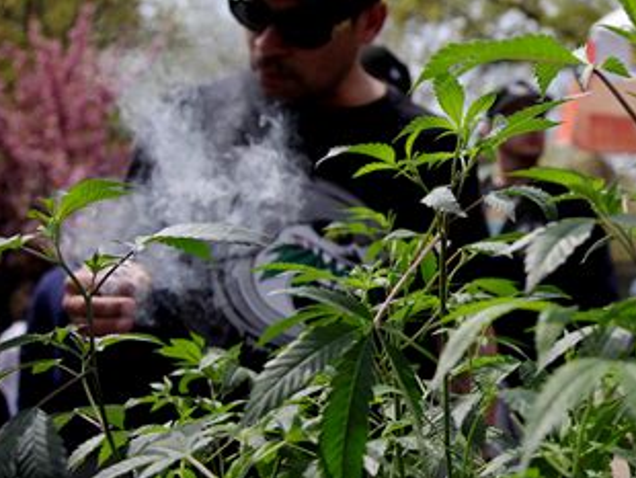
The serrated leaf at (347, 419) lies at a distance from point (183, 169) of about 97 cm.
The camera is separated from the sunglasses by 230 cm.
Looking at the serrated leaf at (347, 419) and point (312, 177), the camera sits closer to the serrated leaf at (347, 419).
